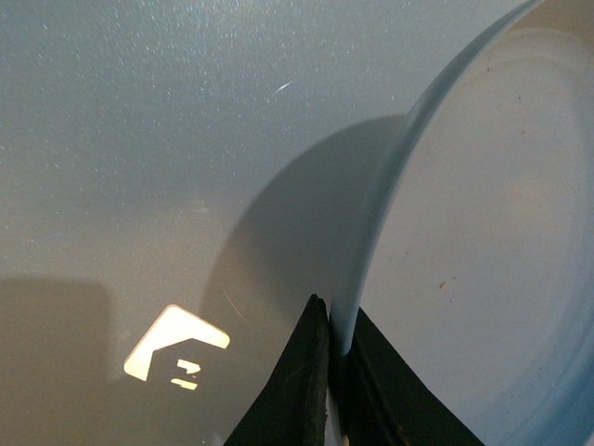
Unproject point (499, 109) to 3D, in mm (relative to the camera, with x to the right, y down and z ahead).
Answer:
(71, -41, 128)

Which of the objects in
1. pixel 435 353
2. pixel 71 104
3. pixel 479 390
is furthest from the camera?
pixel 479 390

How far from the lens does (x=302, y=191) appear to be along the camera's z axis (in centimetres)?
15.4

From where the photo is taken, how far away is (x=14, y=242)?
0.117m

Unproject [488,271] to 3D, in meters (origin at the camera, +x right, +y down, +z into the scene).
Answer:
(0.078, 0.018, 0.149)

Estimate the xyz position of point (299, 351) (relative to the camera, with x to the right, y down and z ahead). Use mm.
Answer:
(1, 25, 76)

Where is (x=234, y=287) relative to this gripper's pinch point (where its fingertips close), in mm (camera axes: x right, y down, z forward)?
(-34, 2, 46)

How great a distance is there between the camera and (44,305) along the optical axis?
12.3 centimetres

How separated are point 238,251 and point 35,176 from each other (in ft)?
0.234

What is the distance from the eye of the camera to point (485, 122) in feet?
0.416

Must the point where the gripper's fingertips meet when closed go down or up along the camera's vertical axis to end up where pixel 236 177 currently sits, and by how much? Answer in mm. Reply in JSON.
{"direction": "up", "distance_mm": 41}

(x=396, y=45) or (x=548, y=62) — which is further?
(x=396, y=45)

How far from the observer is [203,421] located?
15.2cm

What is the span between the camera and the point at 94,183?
0.122m

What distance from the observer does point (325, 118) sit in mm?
153

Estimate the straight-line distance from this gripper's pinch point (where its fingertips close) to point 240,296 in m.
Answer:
0.058

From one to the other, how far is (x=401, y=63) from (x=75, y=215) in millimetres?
145

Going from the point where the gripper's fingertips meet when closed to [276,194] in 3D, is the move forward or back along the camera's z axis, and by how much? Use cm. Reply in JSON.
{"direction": "forward", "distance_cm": 4.8}

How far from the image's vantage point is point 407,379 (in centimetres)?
7.1

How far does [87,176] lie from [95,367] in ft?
0.226

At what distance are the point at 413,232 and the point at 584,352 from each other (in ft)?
0.475

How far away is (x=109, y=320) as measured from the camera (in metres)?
0.132

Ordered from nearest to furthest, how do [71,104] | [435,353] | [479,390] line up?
[71,104] → [435,353] → [479,390]

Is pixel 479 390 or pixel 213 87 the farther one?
pixel 479 390

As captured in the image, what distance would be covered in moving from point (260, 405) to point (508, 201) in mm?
127

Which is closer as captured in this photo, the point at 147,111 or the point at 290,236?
the point at 147,111
